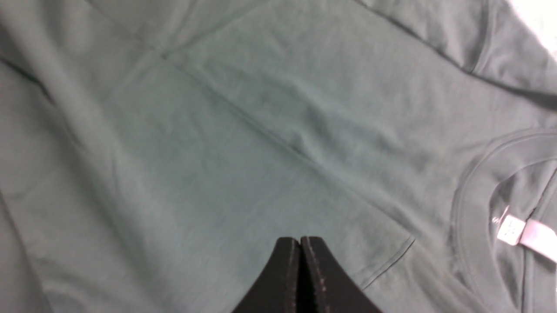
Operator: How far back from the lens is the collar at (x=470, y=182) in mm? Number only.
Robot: 321
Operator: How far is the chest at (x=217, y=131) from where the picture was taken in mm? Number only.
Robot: 304
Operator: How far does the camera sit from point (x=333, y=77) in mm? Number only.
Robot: 325
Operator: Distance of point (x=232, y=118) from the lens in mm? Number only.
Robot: 307
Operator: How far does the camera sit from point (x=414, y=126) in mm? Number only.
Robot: 325
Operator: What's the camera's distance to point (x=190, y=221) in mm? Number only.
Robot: 286
